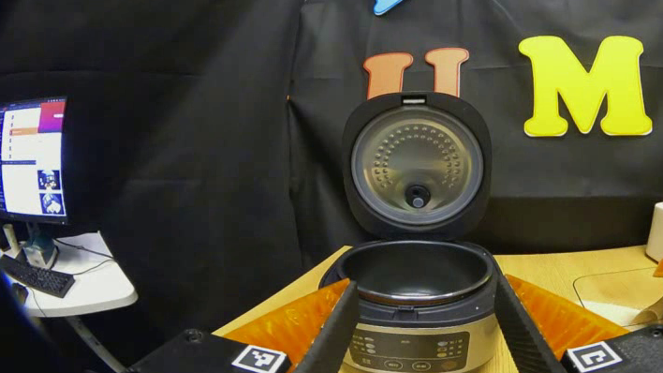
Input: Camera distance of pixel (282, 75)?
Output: about 36.3 inches
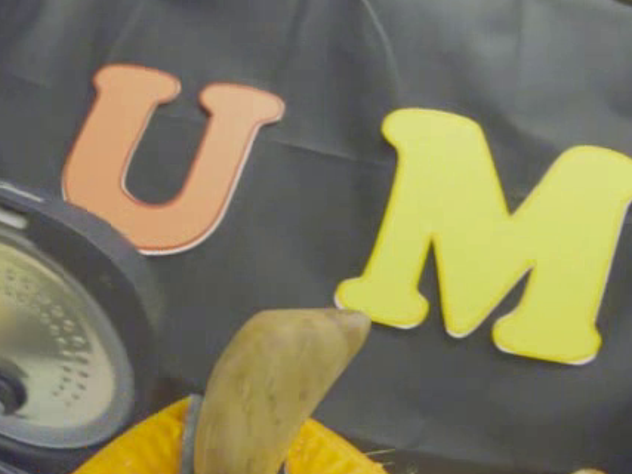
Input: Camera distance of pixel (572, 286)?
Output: about 21.6 inches
